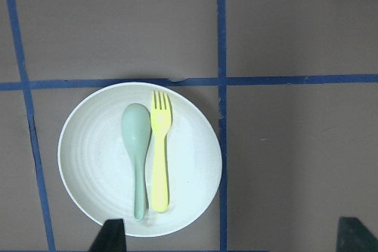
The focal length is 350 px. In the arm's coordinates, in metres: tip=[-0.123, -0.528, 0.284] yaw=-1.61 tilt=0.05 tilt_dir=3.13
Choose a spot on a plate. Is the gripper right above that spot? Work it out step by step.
Plate: at (93, 167)
Where the gripper would land: (219, 113)
Gap right in the picture ≈ -0.163 m
Gap up in the picture ≈ -0.069 m
Picture right, in the arm's axes = (cos(yaw), sin(yaw)) = (cos(-1.61), sin(-1.61)) = (-0.039, -0.999)
Picture up, in the arm's axes = (-sin(yaw), cos(yaw)) = (0.999, -0.039)
Move = gap right × picture right + gap up × picture up = -0.163 × (-0.039, -0.999) + (-0.069) × (0.999, -0.039) = (-0.063, 0.166) m
Goal = tip + move = (-0.123, -0.528) + (-0.063, 0.166) = (-0.186, -0.362) m
Length of the move = √((-0.063)² + 0.166²) = 0.178 m
Lined up (within 0.02 m)? 0.178 ≥ 0.02, so no
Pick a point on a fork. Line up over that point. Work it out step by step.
Fork: at (159, 159)
Where the gripper would land: (219, 113)
Gap right in the picture ≈ -0.075 m
Gap up in the picture ≈ -0.055 m
Picture right, in the arm's axes = (cos(yaw), sin(yaw)) = (cos(-1.61), sin(-1.61)) = (-0.039, -0.999)
Picture up, in the arm's axes = (-sin(yaw), cos(yaw)) = (0.999, -0.039)
Move = gap right × picture right + gap up × picture up = -0.075 × (-0.039, -0.999) + (-0.055) × (0.999, -0.039) = (-0.052, 0.077) m
Goal = tip + move = (-0.123, -0.528) + (-0.052, 0.077) = (-0.175, -0.451) m
Length of the move = √((-0.052)² + 0.077²) = 0.093 m
Already lined up (within 0.02 m)? 0.093 ≥ 0.02, so no
